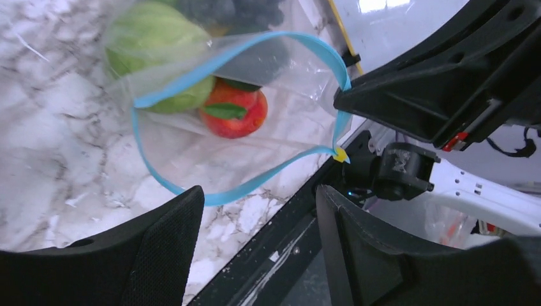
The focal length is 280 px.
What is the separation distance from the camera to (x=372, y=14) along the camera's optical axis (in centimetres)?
45.6

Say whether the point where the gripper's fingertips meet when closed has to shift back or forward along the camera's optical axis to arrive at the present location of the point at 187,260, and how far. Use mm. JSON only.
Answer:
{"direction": "back", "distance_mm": 28}

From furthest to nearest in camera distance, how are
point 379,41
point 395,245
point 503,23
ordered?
1. point 379,41
2. point 503,23
3. point 395,245

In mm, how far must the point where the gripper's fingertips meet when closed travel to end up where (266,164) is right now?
253

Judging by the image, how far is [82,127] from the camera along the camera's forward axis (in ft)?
0.831

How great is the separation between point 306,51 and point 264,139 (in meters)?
0.219

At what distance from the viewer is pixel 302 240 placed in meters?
0.456

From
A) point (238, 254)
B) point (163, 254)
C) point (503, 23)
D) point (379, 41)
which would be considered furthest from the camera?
point (379, 41)

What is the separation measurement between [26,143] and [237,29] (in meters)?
0.205

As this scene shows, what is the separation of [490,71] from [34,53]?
34.0 cm

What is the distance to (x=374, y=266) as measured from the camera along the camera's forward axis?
70 millimetres

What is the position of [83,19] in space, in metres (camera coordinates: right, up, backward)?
(-0.173, 0.125, -0.250)

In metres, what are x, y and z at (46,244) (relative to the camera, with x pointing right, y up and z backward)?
(-0.199, -0.077, -0.240)

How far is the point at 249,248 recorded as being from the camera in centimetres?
38.9

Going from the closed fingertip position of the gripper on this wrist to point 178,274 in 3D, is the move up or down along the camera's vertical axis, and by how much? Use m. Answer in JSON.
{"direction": "down", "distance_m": 0.028}

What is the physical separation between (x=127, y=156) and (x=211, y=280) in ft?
0.618

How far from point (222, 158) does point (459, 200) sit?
1.119 feet

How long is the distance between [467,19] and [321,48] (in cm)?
9.5

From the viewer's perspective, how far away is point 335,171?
49.6 cm

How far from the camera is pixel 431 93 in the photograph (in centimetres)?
19.3

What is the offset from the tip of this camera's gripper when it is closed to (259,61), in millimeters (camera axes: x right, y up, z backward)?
(-2, 84, -40)

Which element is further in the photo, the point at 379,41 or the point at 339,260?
the point at 379,41

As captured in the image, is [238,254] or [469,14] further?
[238,254]

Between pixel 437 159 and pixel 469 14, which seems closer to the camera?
pixel 469 14

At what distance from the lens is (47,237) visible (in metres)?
0.240

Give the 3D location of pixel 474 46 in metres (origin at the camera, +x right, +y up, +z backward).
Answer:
(0.120, 0.066, -0.163)

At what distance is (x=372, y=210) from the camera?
588 mm
